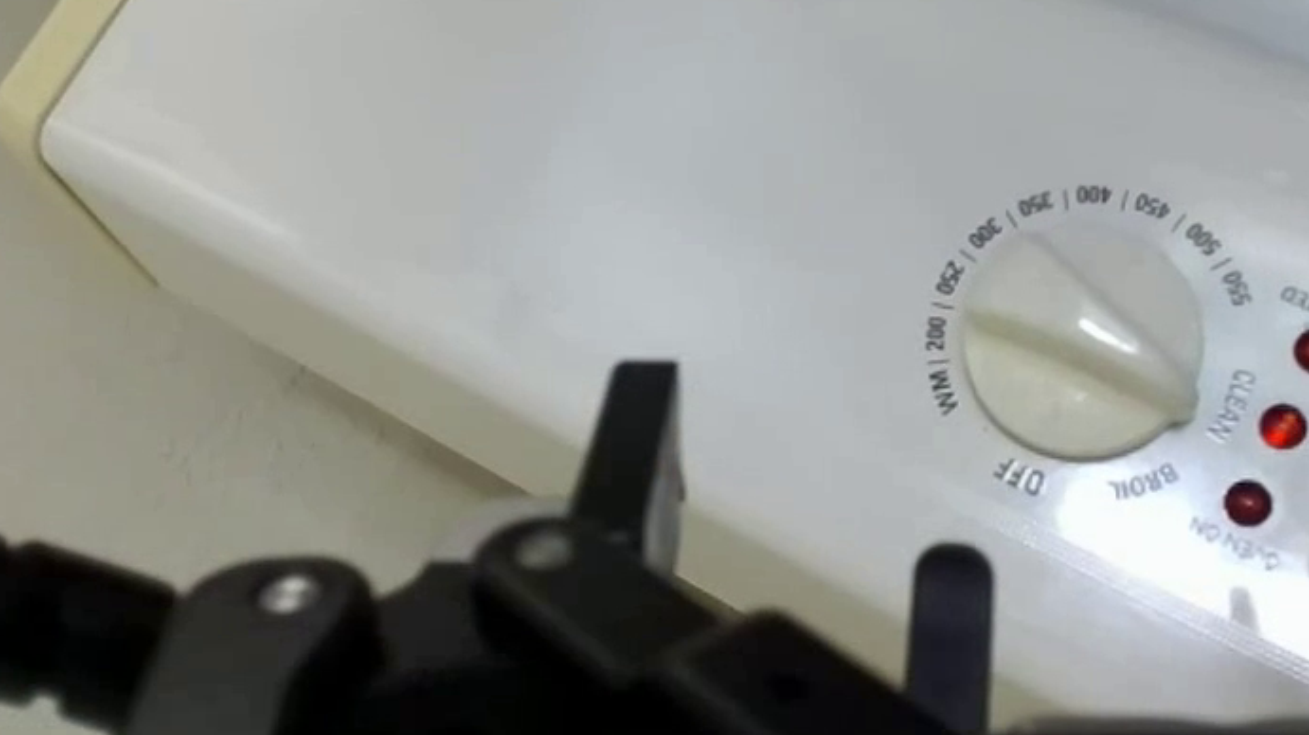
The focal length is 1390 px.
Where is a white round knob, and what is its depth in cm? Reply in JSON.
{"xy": [1084, 330], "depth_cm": 29.7}
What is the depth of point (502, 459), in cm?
37.1
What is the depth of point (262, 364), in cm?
57.5
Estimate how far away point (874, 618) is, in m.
0.305
